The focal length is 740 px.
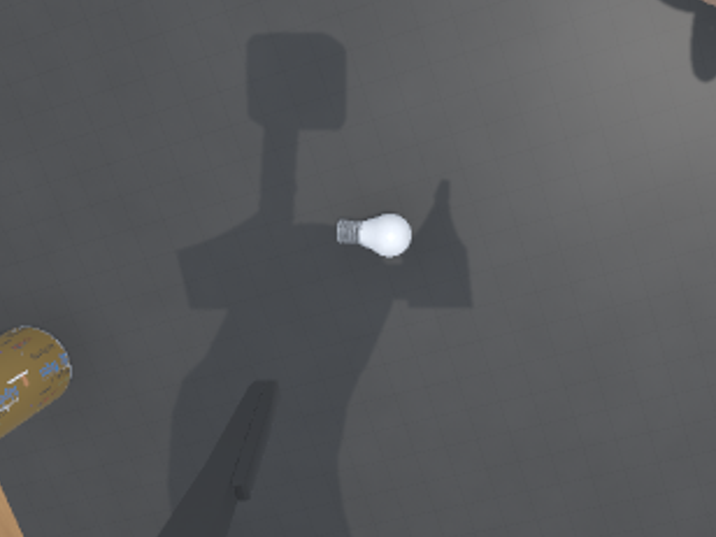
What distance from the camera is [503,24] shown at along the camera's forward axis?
1.294ft

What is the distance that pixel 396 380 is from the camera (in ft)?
1.554

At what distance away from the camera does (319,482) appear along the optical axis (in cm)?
50.9

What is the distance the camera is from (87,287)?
510mm
